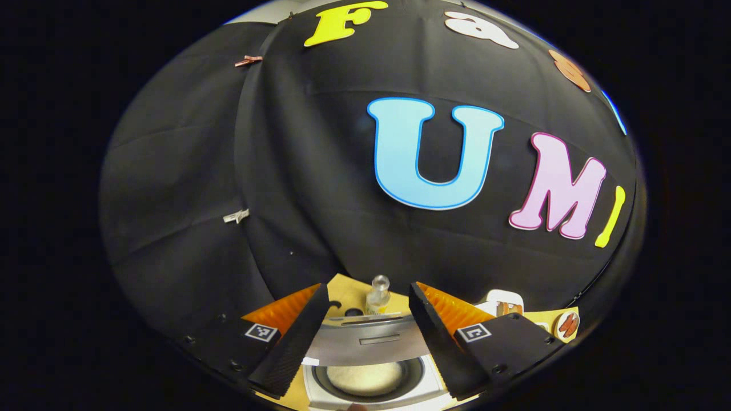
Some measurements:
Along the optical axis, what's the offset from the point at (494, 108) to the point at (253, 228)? about 0.337 metres
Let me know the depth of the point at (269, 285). about 0.710 metres
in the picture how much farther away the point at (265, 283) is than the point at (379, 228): about 0.189 metres
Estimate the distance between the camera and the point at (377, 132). about 0.429 metres
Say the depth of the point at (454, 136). about 0.366 metres
